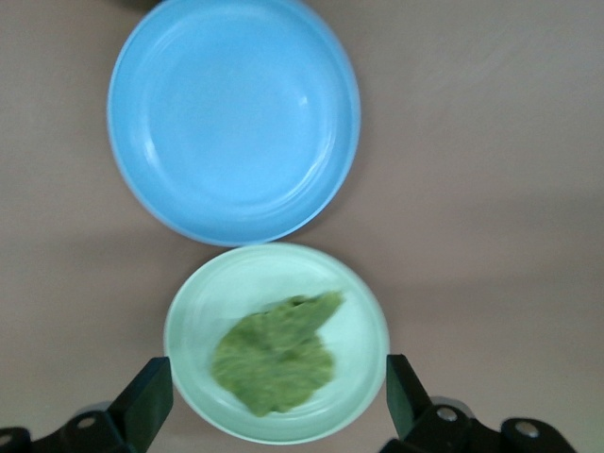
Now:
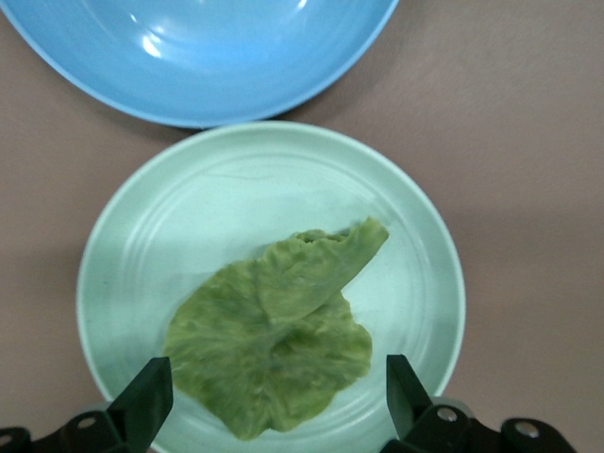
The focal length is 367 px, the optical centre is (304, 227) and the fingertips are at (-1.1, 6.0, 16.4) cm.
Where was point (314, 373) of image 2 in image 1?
[300, 378]
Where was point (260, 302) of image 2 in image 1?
[267, 338]
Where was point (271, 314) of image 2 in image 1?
[274, 345]
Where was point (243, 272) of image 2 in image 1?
[257, 320]
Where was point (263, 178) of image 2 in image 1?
[269, 266]
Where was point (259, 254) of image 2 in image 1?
[267, 309]
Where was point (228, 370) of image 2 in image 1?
[249, 375]
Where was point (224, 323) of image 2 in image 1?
[246, 348]
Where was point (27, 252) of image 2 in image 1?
[130, 307]
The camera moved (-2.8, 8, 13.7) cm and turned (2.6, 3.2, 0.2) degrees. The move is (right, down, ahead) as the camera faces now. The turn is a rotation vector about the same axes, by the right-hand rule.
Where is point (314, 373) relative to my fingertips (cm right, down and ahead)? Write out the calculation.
Match in image 1: (300, 378)
Lens distortion: small
Corrected for the turn = (300, 378) rotated by (-2.6, -3.2, -0.2) degrees = (280, 398)
Shift in x = 280 - 314 = -34 px
Pixels from centre = 280 - 304 = -24 px
Depth = (focal length * move right - pixels from centre * move ahead) / shift = (367 * (-2.8) - (-24) * 13.7) / (-34) = (-1027.6 - (-328.8)) / (-34) = -698.8 / (-34) = 20.6 cm
Right of the camera = (x - centre x) * depth / focal length = (314 - 304) * 20.6 / 367 = 0.6 cm
Down from the camera = (y - centre y) * depth / focal length = (373 - 227) * 20.6 / 367 = 8.2 cm
From the fingertips = (right, down, depth) - fingertips = (0.6, 8.2, 20.6) - (-1.1, 6.0, 16.4) = (1.7, 2.2, 4.2) cm
Would the fingertips close on that exact spot? no
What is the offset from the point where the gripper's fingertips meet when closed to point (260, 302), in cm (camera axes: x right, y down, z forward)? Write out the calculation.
Match in image 1: (267, 338)
Lens distortion: small
Corrected for the turn = (267, 338) rotated by (-2.6, -3.2, -0.2) degrees = (246, 358)
Shift in y = 358 - 302 = 56 px
Pixels from centre = 358 - 227 = 131 px
Depth = (focal length * move down - pixels from centre * move ahead) / shift = (367 * 8 - 131 * 13.7) / 56 = (2936 - 1794.7) / 56 = 1141.3 / 56 = 20.4 cm
Right of the camera = (x - centre x) * depth / focal length = (260 - 304) * 20.4 / 367 = -2.4 cm
Down from the camera = (y - centre y) * depth / focal length = (302 - 227) * 20.4 / 367 = 4.2 cm
From the fingertips = (right, down, depth) - fingertips = (-2.4, 4.2, 20.4) - (-1.1, 6.0, 16.4) = (-1.3, -1.8, 4.0) cm
Would the fingertips close on that exact spot? no
